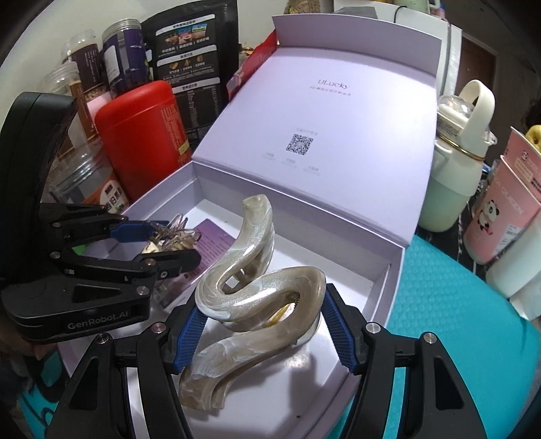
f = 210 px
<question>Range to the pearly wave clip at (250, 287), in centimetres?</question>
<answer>About 9.2 centimetres</answer>
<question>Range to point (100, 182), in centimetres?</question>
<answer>About 16.7 centimetres</answer>
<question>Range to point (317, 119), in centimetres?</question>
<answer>About 16.5 centimetres</answer>
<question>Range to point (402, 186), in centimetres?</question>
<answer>About 12.9 centimetres</answer>
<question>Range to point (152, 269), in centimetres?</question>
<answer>About 10.6 centimetres</answer>
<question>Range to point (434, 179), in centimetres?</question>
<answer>About 15.7 centimetres</answer>
